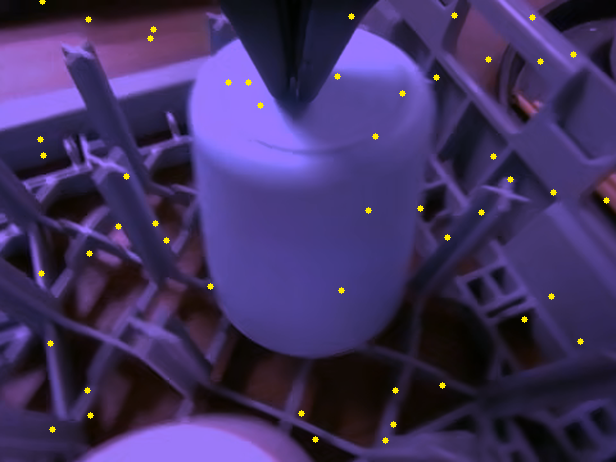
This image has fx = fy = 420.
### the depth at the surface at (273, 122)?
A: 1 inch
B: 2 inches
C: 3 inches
C

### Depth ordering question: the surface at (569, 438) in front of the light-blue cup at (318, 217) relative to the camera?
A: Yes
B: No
B

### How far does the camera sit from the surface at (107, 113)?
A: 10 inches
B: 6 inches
B

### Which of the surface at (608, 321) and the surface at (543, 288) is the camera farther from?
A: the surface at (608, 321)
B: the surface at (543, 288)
B

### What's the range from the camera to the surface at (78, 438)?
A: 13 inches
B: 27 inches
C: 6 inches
C

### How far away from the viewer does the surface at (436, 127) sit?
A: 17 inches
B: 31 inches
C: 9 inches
C

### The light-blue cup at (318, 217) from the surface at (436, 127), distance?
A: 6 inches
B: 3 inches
A

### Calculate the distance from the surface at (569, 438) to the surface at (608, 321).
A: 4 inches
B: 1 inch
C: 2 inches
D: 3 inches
C

